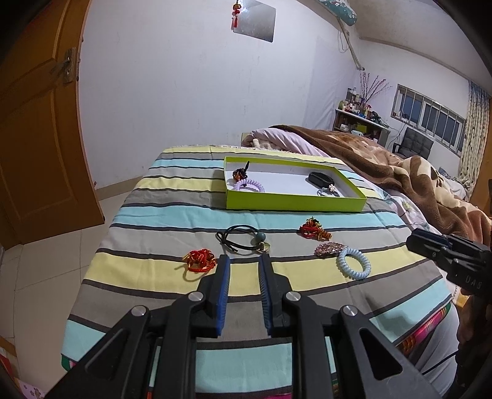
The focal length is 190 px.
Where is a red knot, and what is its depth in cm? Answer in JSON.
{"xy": [199, 260], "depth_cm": 20.2}
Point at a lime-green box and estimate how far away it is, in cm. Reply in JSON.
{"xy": [295, 204], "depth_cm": 30.5}
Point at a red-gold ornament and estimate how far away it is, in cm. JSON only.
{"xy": [314, 229], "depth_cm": 26.5}
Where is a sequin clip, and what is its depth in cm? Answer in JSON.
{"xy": [330, 249], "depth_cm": 24.7}
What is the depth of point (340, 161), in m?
0.581
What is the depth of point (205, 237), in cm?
24.4
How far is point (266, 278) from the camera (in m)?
0.093
